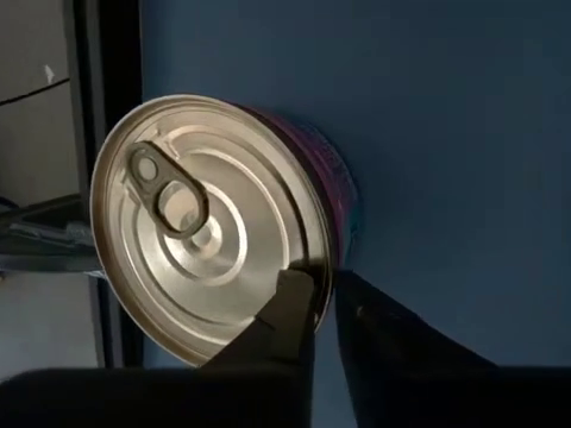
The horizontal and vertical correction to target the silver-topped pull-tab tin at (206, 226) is 4 centimeters to the left and 1 centimeter up.
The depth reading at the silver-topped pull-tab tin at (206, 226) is 12 centimeters.
